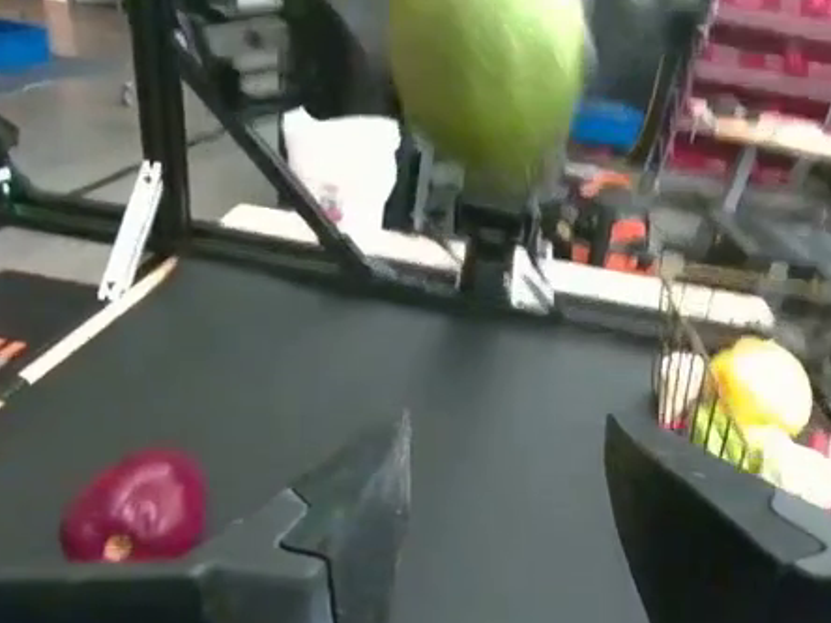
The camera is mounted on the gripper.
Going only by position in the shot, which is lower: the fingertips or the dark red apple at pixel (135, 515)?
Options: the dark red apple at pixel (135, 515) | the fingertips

the dark red apple at pixel (135, 515)

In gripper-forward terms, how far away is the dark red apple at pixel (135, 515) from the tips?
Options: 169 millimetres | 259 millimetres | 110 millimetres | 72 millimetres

169 millimetres

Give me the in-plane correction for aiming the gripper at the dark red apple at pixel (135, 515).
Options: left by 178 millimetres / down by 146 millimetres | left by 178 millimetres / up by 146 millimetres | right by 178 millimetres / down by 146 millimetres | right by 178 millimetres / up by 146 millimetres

left by 178 millimetres / down by 146 millimetres

